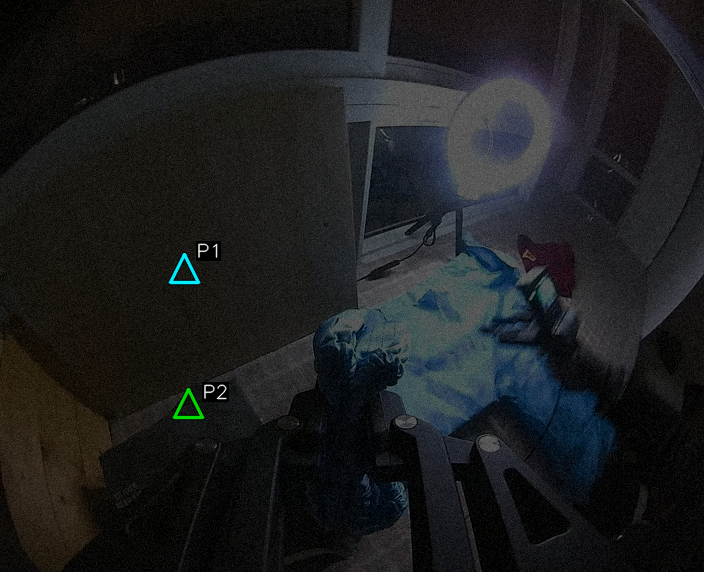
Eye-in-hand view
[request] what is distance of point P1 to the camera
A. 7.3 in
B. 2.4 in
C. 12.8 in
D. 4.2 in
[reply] C.
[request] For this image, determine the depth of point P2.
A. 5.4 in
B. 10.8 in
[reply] B.
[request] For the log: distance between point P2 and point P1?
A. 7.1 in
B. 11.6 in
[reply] A.
